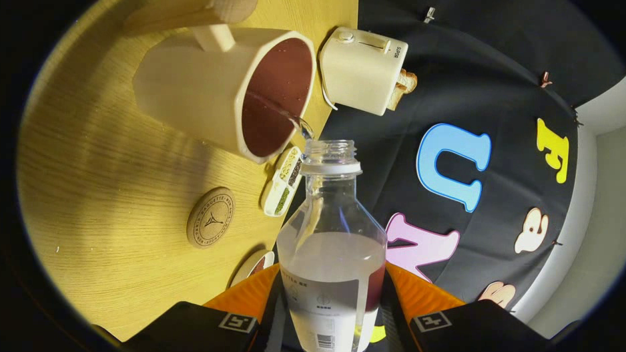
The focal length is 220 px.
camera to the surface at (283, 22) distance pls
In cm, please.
21.1 cm
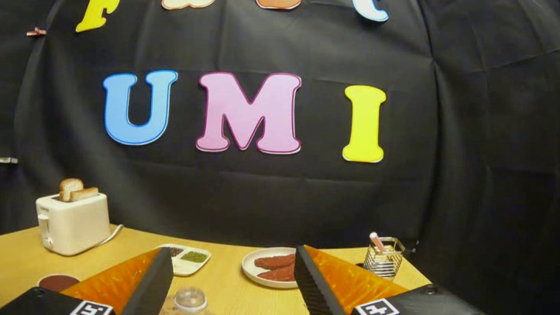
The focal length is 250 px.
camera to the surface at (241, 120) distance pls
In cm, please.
78.1 cm
